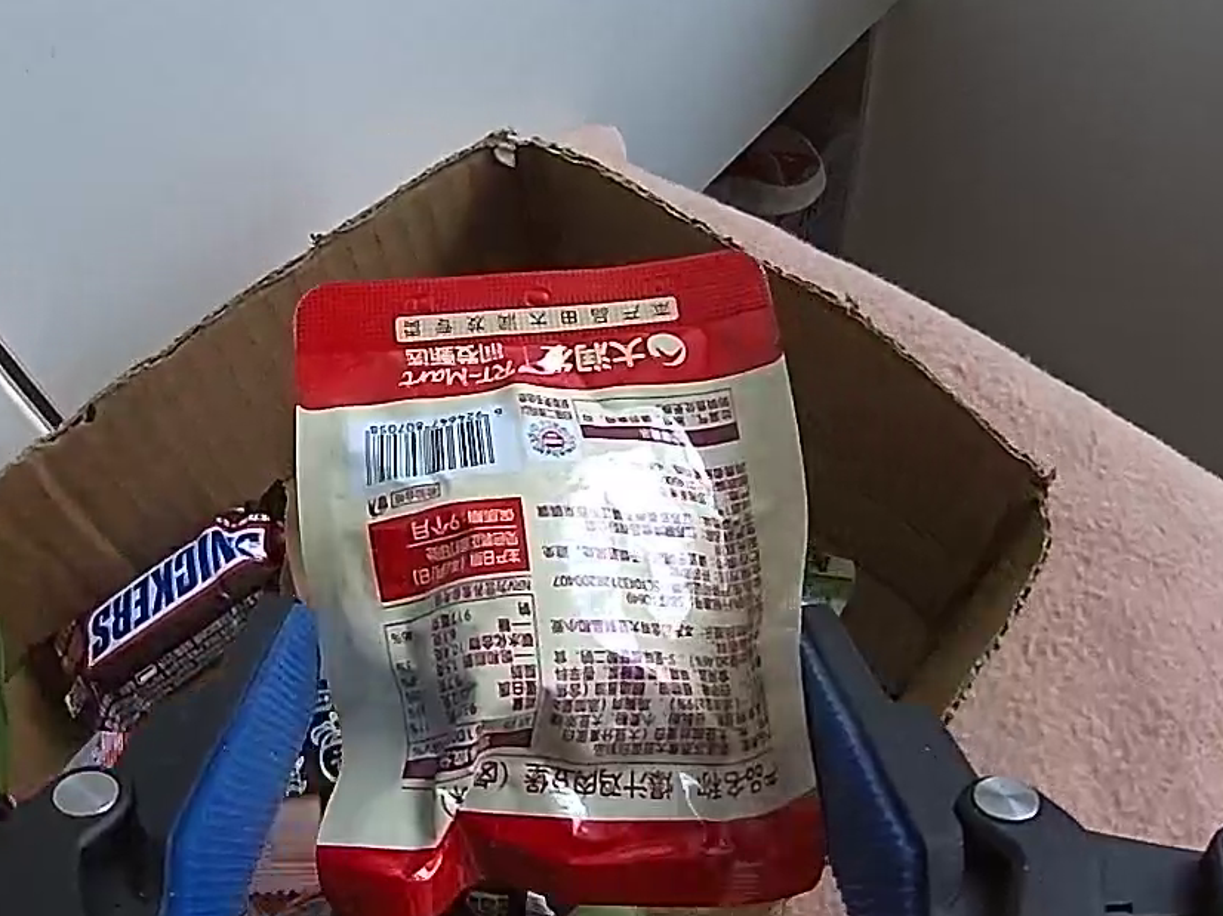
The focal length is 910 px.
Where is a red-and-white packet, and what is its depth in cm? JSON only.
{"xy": [551, 472], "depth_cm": 12.4}
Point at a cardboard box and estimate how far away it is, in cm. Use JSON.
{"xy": [939, 512], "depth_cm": 18.6}
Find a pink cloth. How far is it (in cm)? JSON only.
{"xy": [1194, 666], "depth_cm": 18.2}
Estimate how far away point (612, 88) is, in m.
0.38
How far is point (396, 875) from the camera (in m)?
0.09
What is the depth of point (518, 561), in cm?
11.5
